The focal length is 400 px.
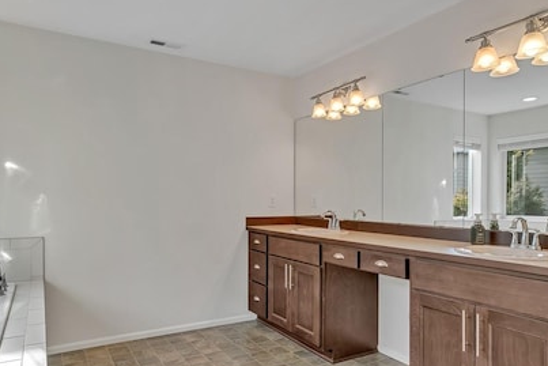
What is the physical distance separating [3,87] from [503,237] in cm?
350

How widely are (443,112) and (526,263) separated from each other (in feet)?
4.35

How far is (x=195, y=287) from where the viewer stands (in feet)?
12.0

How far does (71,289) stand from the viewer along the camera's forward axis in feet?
10.3

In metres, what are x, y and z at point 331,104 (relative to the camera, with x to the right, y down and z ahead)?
(0.50, -0.69, 3.53)

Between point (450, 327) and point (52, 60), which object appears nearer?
point (450, 327)

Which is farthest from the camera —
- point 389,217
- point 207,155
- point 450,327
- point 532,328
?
point 207,155

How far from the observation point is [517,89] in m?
2.31

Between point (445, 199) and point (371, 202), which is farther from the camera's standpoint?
point (371, 202)

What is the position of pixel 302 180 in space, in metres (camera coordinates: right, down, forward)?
(0.29, -0.02, 4.12)

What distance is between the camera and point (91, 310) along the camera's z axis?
126 inches

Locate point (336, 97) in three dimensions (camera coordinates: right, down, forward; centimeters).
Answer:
(54, -74, 349)

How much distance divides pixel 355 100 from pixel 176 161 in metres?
1.64

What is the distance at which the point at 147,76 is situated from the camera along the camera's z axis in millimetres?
3491

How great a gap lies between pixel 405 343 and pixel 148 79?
295 centimetres

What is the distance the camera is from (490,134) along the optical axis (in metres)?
2.46

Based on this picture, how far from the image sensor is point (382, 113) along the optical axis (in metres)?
3.21

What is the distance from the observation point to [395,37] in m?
3.04

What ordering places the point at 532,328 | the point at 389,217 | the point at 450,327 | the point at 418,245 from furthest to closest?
the point at 389,217
the point at 418,245
the point at 450,327
the point at 532,328

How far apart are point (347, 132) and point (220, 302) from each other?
196cm

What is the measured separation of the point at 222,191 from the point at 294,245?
0.99 m

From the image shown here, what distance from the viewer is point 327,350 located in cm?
288

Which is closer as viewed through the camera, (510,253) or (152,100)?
(510,253)
